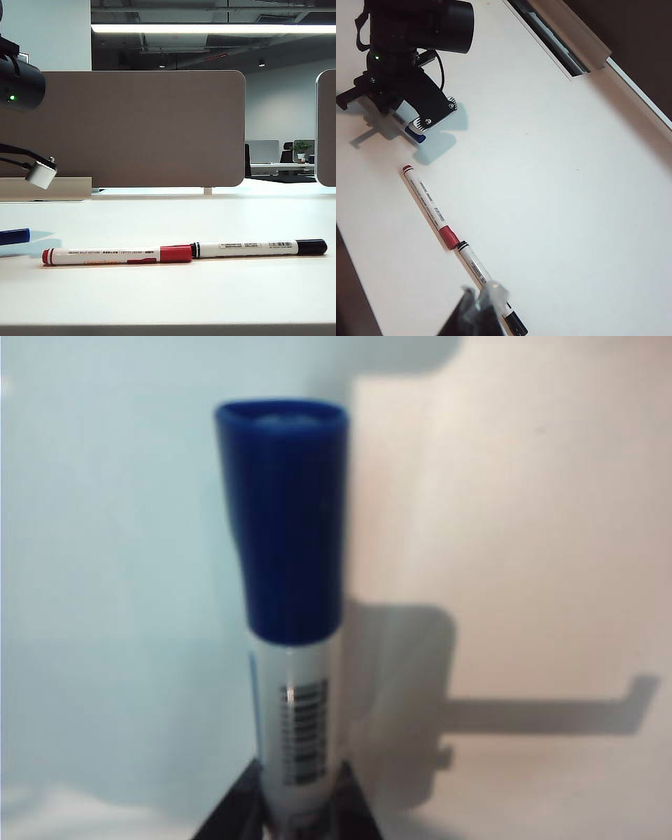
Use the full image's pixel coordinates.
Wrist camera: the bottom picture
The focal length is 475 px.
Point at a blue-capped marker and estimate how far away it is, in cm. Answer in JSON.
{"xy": [283, 527], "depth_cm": 7.1}
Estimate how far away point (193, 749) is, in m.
0.119
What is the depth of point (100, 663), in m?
0.105
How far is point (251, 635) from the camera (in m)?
0.082
